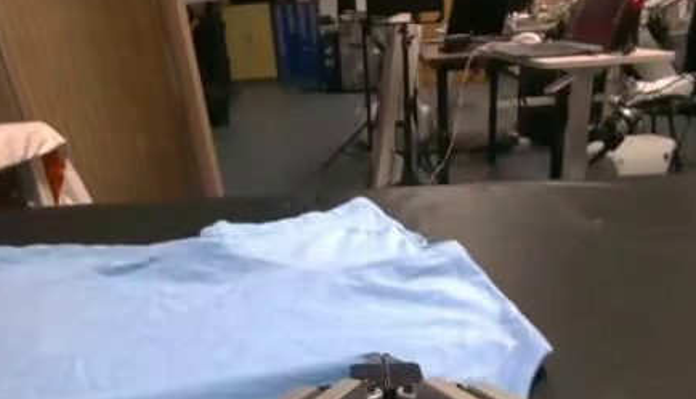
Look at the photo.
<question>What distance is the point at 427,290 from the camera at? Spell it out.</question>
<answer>thirteen inches</answer>
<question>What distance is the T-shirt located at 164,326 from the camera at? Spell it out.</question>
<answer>thirteen inches</answer>
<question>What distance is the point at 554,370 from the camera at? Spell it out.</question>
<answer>eleven inches</answer>
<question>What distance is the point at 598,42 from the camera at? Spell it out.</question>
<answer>fifty-eight inches</answer>
